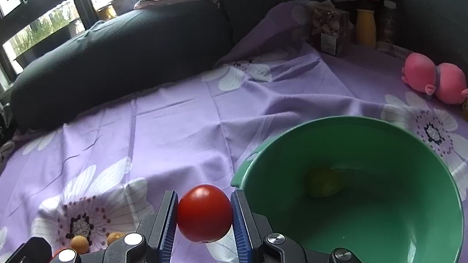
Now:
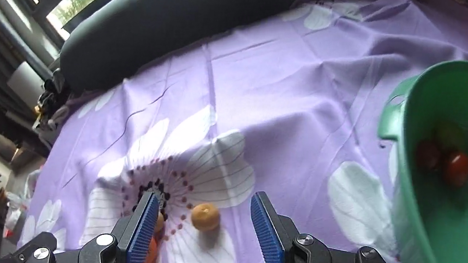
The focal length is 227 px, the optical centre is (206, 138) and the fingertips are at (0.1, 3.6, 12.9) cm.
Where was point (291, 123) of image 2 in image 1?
[182, 174]
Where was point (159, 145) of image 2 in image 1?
[86, 186]
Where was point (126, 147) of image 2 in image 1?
[62, 186]
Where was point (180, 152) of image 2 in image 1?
[101, 193]
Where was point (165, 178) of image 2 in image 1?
[90, 213]
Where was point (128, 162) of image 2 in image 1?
[62, 198]
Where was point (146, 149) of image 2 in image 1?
[76, 189]
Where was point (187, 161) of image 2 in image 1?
[106, 200]
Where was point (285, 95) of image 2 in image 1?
[187, 149]
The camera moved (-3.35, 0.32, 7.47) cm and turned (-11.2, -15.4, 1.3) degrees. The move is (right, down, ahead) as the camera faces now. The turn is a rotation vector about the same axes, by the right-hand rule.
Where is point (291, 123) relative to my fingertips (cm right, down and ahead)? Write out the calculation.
Same point in image 1: (182, 174)
Lens distortion: too large to triangulate
Depth by eye: about 20.0 cm
Right of the camera: about 7.9 cm
Down from the camera: about -1.4 cm
Offset = (right, down, depth) - fingertips = (7.9, -1.4, 20.0) - (0.1, 3.6, 12.9) = (7.8, -5.0, 7.1) cm
Between the fingers? no
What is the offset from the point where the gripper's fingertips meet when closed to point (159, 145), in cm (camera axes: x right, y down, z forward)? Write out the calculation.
Same point in image 1: (86, 186)
Lens distortion: too large to triangulate
Depth by eye: about 27.5 cm
Right of the camera = (x - centre x) * depth / focal length = (159 - 206) * 27.5 / 227 = -5.7 cm
Down from the camera = (y - centre y) * depth / focal length = (145 - 138) * 27.5 / 227 = 0.8 cm
Offset = (right, down, depth) - fingertips = (-5.7, 0.8, 27.5) - (0.1, 3.6, 12.9) = (-5.8, -2.8, 14.6) cm
Between the fingers? no
